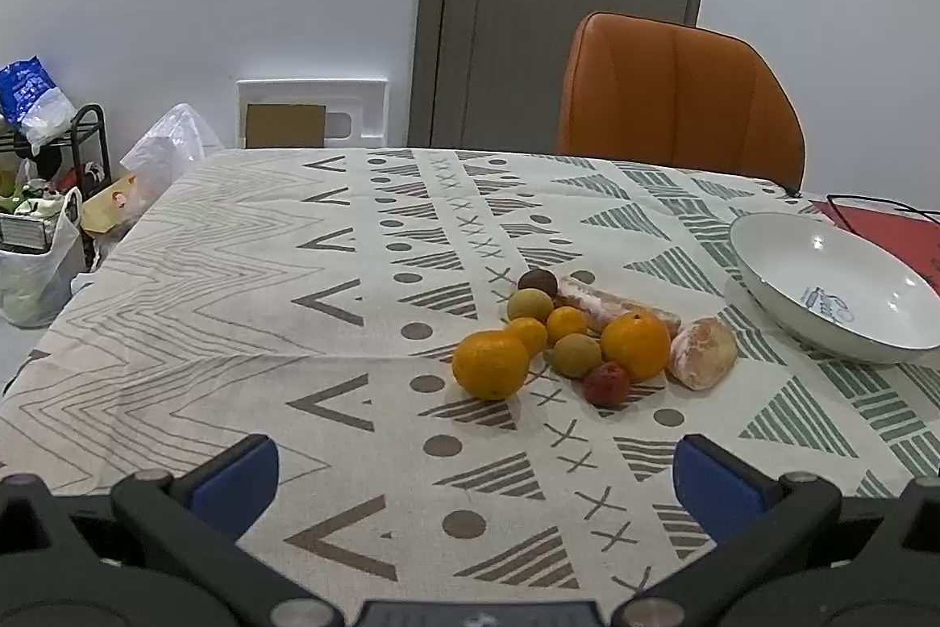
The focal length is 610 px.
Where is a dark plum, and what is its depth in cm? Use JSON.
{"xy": [538, 283], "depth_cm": 38.6}
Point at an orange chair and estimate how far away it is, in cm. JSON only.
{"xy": [680, 102], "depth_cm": 92.5}
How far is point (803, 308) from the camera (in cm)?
35.9
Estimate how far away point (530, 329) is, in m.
0.342
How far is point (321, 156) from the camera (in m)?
0.596
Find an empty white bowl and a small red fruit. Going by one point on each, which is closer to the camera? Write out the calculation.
Empty white bowl: pixel (841, 287), depth ~ 46.0 cm
Small red fruit: pixel (605, 384), depth ~ 31.5 cm
Depths: 31.5 < 46.0
Closer: small red fruit
